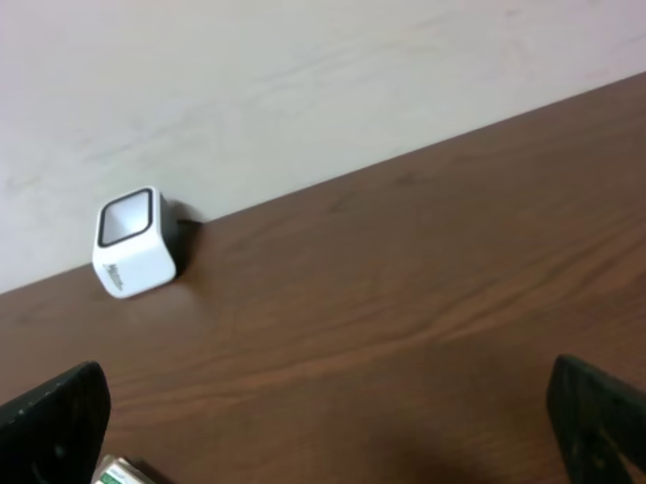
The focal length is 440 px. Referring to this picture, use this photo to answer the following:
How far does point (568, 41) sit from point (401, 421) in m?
0.51

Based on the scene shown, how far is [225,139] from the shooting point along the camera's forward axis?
57.0cm

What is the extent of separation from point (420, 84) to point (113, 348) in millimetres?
467

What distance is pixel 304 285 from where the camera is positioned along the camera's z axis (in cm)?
41.8

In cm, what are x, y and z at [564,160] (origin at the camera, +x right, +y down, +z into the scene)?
(24.8, -8.4, 44.6)

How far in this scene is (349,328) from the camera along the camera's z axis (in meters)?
0.35

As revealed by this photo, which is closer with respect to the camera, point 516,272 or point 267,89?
point 516,272

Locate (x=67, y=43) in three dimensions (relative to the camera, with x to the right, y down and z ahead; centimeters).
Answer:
(-29.8, -23.2, 50.3)

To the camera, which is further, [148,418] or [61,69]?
[61,69]

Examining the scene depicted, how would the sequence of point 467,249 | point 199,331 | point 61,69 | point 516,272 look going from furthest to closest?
1. point 61,69
2. point 199,331
3. point 467,249
4. point 516,272

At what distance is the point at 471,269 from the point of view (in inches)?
14.08

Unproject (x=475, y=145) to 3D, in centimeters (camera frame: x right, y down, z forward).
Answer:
(19.0, -12.0, 54.1)

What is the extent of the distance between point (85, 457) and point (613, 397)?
9.8 cm

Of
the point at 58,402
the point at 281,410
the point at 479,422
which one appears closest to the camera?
the point at 58,402

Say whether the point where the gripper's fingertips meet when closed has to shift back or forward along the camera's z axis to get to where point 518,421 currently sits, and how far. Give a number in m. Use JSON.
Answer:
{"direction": "forward", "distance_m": 0.146}

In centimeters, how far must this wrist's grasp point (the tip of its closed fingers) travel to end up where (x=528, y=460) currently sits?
18.4

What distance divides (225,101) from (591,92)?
0.47 metres

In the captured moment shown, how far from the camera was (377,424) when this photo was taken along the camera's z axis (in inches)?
10.63

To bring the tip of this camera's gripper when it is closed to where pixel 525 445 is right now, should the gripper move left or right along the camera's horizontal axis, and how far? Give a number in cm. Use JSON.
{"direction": "right", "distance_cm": 10.8}

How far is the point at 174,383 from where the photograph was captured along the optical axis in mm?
366

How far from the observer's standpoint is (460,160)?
1.716ft

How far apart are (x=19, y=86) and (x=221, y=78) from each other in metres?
0.24

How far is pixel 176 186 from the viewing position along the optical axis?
23.57 inches

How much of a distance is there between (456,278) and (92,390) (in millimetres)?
310

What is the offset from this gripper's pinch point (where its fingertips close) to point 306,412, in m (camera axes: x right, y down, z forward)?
(-0.011, 0.081, 0.201)

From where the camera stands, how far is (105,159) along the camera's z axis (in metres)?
0.57

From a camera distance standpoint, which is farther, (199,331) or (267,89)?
(267,89)
